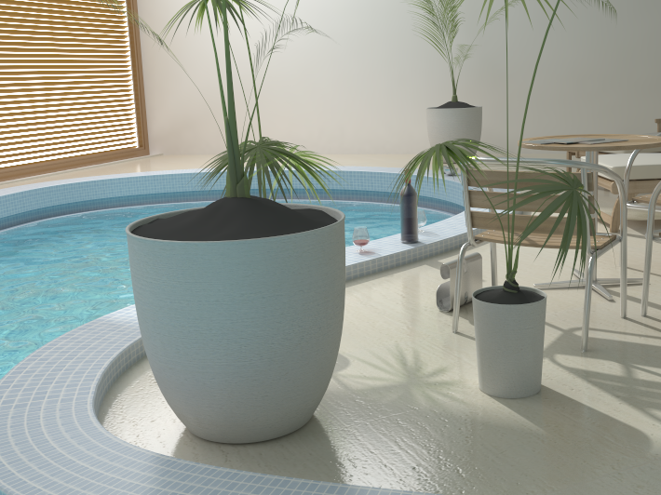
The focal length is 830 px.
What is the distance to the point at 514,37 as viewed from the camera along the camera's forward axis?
10.1m

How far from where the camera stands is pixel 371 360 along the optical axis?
3143mm

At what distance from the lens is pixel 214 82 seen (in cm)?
1172

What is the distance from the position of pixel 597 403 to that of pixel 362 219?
5109 mm

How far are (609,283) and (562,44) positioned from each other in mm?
6599

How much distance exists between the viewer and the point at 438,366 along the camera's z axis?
3.05 meters

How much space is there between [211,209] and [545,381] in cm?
129

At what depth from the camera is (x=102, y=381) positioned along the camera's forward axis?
2905mm

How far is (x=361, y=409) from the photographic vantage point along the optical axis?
269 cm

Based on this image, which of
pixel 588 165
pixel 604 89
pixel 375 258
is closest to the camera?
pixel 588 165

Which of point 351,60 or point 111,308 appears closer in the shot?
point 111,308

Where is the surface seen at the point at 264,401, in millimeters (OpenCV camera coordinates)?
(-186, 438, 2379)

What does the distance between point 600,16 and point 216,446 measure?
8668mm

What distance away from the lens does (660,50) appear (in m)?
9.49

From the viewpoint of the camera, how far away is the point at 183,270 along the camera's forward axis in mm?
2258

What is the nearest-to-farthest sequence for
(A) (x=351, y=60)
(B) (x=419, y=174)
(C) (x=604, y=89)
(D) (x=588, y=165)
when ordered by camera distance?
1. (B) (x=419, y=174)
2. (D) (x=588, y=165)
3. (C) (x=604, y=89)
4. (A) (x=351, y=60)

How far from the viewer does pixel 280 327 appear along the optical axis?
2.31m

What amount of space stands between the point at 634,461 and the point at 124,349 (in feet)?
6.13

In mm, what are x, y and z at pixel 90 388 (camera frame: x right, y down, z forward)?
(-792, 465, 2785)

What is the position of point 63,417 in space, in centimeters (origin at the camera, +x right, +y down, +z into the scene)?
(-81, 51, 256)

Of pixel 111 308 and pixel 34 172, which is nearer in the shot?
pixel 111 308

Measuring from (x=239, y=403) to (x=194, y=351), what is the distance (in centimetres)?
20

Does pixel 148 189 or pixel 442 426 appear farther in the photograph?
pixel 148 189
